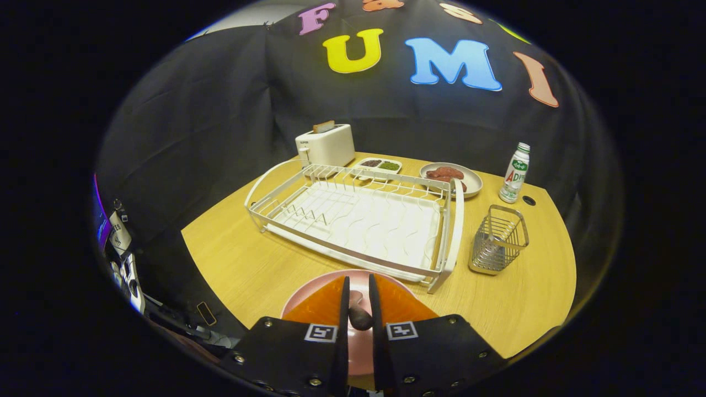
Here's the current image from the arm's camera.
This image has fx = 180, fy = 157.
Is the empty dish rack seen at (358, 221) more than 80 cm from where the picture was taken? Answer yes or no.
no
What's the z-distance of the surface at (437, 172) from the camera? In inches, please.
21.5 in
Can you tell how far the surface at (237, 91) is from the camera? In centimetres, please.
54.1 cm
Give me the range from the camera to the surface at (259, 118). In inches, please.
29.3 in
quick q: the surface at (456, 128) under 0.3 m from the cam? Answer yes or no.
no
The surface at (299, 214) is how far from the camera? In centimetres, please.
42.6 cm
